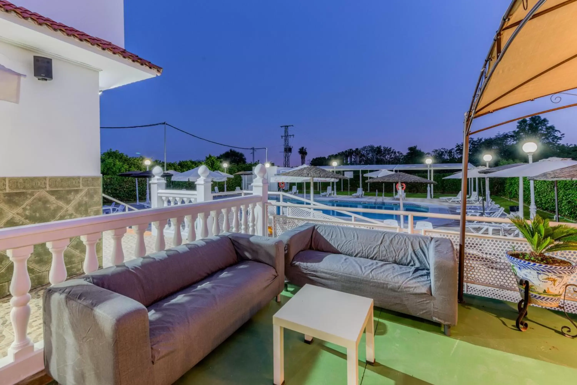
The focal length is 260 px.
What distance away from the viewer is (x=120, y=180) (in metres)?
13.1

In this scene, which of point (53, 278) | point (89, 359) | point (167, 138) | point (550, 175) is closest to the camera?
point (89, 359)

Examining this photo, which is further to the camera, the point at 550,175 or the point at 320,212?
the point at 320,212

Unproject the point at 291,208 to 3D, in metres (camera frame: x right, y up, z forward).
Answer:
(0.09, -0.45, 7.12)

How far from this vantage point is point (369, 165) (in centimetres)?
2186

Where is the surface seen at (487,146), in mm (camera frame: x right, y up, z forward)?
(15113, 3477, 19641)

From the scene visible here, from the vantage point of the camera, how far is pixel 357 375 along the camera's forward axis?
1.47 m

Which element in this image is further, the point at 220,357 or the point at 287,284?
the point at 287,284

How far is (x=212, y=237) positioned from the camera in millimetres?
2748

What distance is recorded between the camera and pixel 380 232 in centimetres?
308

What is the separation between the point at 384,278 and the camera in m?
2.45

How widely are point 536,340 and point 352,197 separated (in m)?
13.6

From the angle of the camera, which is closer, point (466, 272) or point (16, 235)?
point (16, 235)

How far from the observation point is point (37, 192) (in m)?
2.98

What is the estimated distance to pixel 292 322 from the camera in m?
1.61

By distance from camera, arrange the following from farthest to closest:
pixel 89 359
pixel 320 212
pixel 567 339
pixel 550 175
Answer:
1. pixel 320 212
2. pixel 550 175
3. pixel 567 339
4. pixel 89 359

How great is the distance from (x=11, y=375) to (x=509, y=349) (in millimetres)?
3517

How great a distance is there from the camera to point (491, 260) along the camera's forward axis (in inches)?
115

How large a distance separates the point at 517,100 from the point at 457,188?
56.5ft

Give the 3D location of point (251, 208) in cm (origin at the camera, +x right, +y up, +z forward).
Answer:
(-55, -24, 391)

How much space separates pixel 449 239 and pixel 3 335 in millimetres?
4138

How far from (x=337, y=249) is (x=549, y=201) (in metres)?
8.60

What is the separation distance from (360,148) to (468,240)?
27610 millimetres
